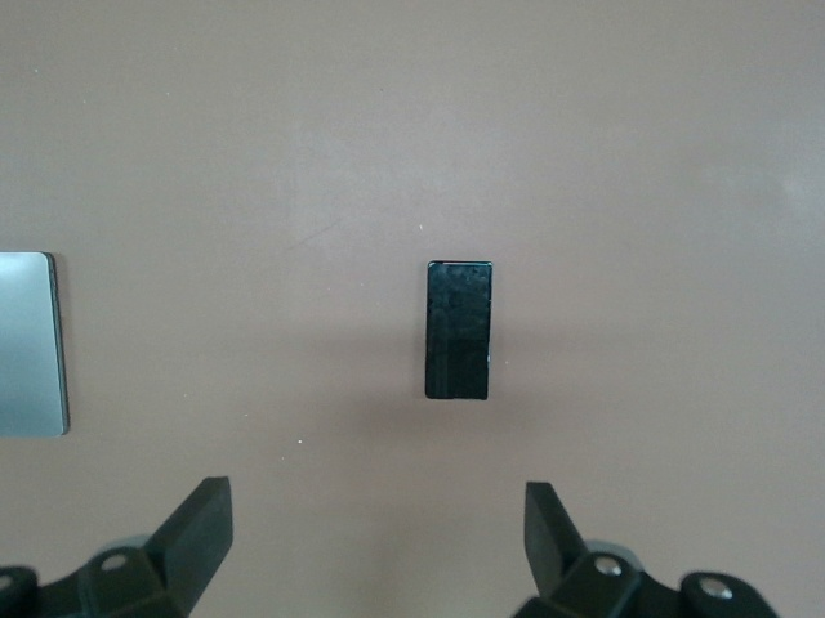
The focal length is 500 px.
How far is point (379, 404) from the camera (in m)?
0.578
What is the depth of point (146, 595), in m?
0.097
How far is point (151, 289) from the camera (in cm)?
55.9
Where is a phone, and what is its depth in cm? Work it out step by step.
Position in the image: (459, 286)
Edges: (456, 397), (460, 261)
Apparent size = √((460 − 456)² + (397 − 261)²) = 136 px
True size ≈ 15.5 cm
Distance from the camera = focal length × true size / apparent size = 500 × 15.5 / 136 = 57.0 cm
